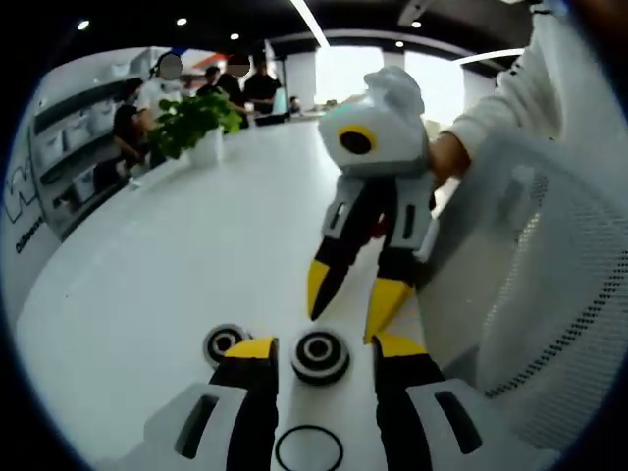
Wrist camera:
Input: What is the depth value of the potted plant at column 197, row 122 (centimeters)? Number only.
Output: 51.1
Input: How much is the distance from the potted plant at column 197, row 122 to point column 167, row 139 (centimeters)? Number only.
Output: 13.5
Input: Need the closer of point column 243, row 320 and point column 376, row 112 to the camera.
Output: point column 376, row 112
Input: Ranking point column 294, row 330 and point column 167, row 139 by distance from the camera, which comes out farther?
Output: point column 167, row 139
